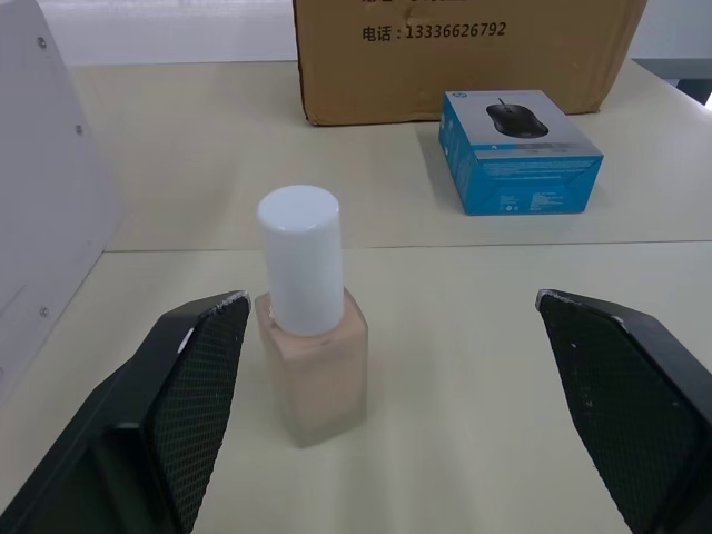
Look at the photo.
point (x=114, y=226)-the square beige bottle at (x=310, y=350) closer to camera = The square beige bottle at (x=310, y=350).
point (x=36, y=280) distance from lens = 22 cm.
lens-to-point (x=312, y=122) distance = 41 cm.
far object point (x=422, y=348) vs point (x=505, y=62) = Point (x=505, y=62).
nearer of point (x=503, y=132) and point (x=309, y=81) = Point (x=503, y=132).
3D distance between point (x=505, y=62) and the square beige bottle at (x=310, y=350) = 35 cm.
